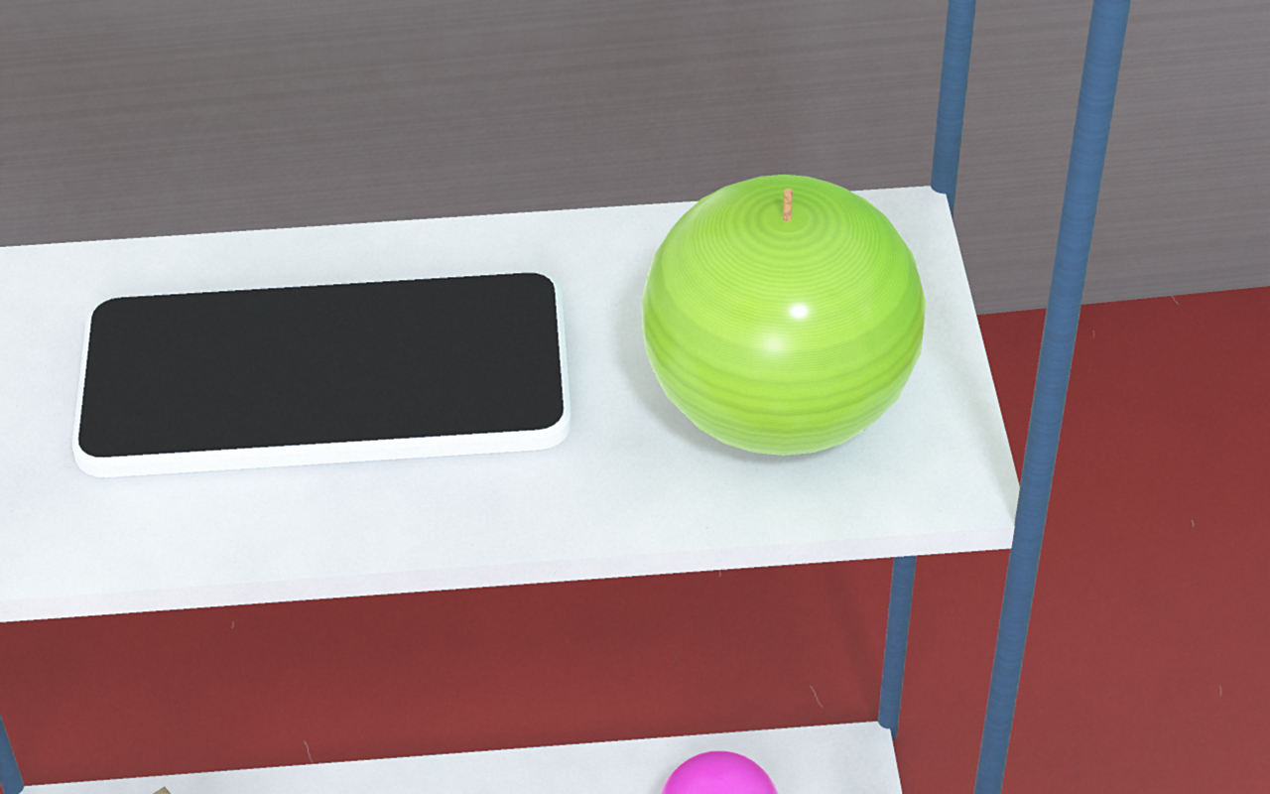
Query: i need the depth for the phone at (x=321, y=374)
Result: approx. 76.4cm
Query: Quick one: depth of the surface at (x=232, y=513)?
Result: approx. 73.6cm
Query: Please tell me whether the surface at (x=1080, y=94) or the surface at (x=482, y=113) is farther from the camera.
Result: the surface at (x=482, y=113)
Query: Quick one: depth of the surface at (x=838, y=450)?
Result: approx. 75.0cm
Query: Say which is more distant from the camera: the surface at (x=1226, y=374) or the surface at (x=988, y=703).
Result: the surface at (x=1226, y=374)
